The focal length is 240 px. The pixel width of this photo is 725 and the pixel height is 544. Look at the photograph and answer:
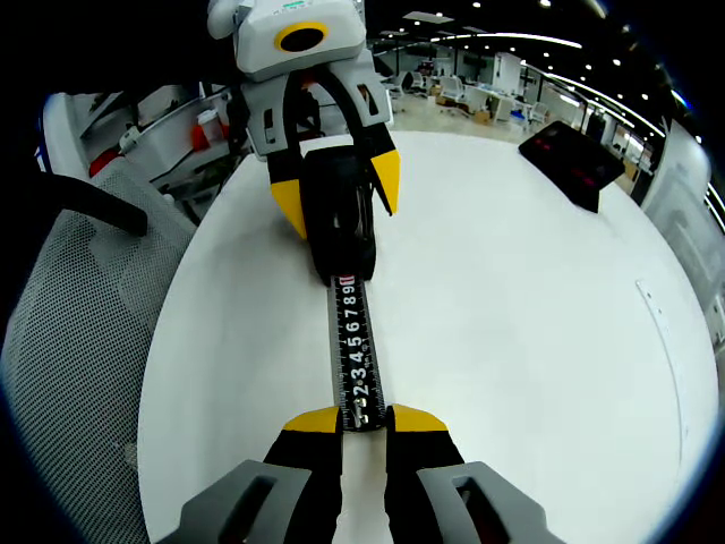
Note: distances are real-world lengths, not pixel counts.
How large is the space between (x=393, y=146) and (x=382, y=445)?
0.189 metres

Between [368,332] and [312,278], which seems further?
[312,278]

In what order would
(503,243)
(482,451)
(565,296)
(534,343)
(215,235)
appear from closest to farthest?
(482,451)
(534,343)
(565,296)
(503,243)
(215,235)

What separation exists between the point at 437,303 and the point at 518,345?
0.068 m

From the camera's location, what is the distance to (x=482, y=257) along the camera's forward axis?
7.51 inches

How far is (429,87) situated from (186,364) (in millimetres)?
5410

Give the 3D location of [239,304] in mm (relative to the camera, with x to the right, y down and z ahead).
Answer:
(-100, 12, 174)

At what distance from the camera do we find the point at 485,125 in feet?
9.097

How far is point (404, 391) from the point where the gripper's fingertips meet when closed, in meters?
0.021

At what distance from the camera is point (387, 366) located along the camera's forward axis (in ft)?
0.462

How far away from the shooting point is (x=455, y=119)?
2869 millimetres

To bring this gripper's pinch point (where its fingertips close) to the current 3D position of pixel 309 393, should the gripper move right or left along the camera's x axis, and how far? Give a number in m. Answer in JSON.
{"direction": "left", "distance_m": 0.037}

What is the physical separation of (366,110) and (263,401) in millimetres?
200

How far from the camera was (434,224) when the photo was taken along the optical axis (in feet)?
0.715

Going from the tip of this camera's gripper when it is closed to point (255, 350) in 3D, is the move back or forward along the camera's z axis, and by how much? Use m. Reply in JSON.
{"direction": "forward", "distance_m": 0.025}

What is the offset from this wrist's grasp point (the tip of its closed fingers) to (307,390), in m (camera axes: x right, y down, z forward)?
(-0.038, -0.001, 0.008)

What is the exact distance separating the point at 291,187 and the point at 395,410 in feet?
0.490

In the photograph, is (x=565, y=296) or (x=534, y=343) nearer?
(x=534, y=343)

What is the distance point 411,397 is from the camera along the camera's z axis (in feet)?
0.421

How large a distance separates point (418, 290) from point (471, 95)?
4.709 meters

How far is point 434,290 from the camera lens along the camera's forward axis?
173mm

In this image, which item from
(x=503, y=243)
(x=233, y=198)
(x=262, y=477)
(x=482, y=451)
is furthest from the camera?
(x=233, y=198)

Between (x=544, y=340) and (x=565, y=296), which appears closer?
(x=544, y=340)

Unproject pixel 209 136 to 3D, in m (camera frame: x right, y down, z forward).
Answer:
(-0.695, -0.683, 0.742)

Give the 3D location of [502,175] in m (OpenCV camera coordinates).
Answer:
(0.210, -0.174, 0.292)

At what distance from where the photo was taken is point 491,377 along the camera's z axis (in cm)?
13.1

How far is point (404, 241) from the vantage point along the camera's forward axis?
20.5 centimetres
